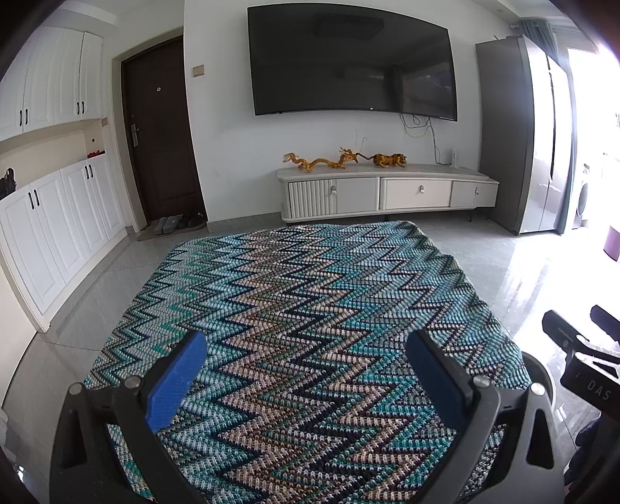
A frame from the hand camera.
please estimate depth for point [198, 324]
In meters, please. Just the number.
0.30
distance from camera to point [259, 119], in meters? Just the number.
1.37
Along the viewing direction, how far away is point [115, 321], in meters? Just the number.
1.00
